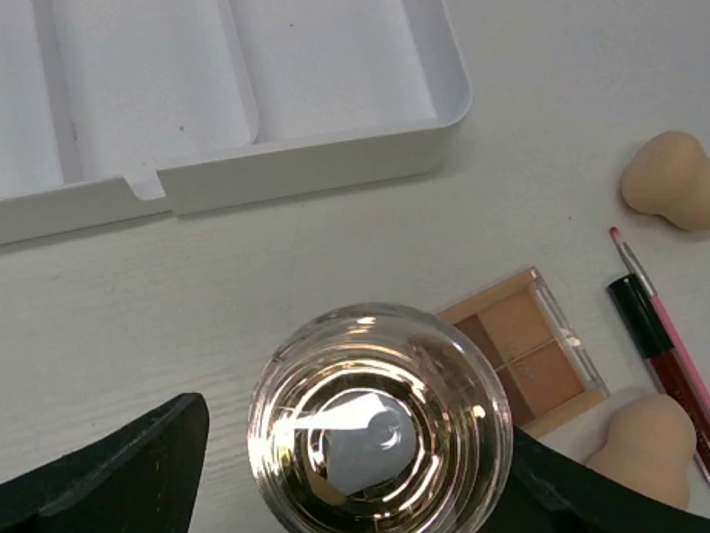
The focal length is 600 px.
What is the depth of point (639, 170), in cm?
27.5
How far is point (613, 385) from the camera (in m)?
0.271
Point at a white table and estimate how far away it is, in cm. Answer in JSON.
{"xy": [51, 333], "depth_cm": 24.8}
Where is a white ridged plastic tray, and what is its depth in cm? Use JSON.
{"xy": [313, 160], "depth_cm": 24.8}
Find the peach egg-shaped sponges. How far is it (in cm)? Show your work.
Location: (681, 182)
Endpoints: (669, 222), (700, 143)
Size in the image = √((700 - 669)² + (222 - 143)²) = 85 px
Actual size ≈ 3.6 cm
Depth = focal length · actual size / size in the image = 600 · 3.6 / 85 = 25.4 cm
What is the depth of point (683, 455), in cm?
23.6
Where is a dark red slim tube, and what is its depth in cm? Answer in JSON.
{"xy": [676, 392], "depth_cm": 26.5}
